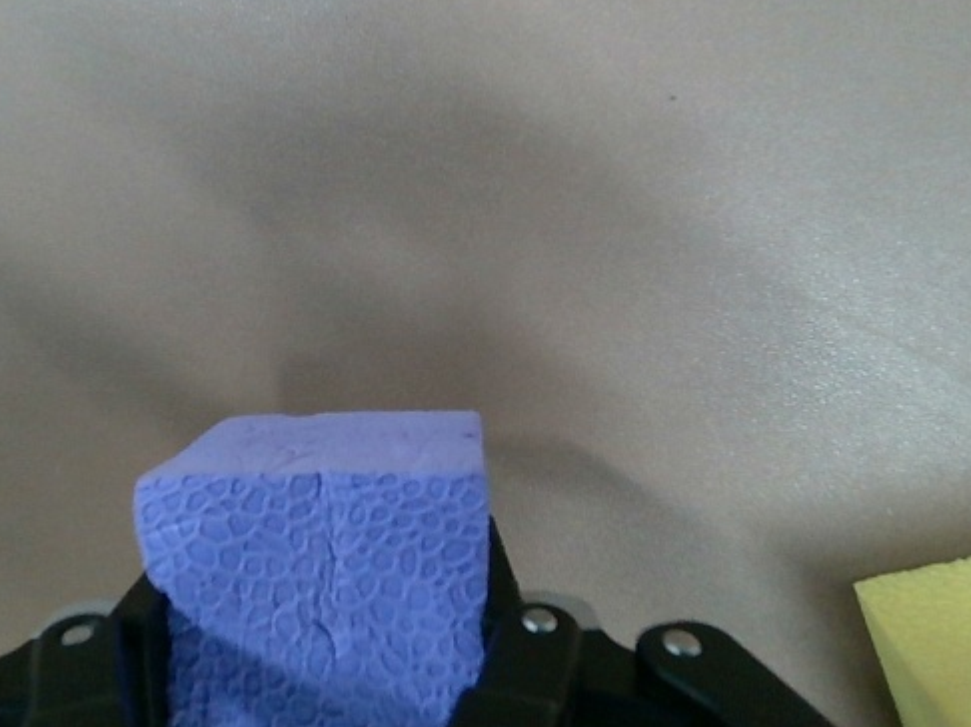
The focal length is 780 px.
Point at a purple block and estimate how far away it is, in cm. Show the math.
Position in the image: (314, 546)
Endpoints: (150, 578), (486, 578)
Apparent span = 486 - 150 = 336 px
Actual span ~ 5.2 cm
Distance from the camera = focal length * actual span / apparent span = 780 * 5.2 / 336 = 12.1 cm
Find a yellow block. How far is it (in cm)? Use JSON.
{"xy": [946, 624], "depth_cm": 16.4}
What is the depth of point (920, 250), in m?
0.180
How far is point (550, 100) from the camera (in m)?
0.201
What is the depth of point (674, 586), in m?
0.200
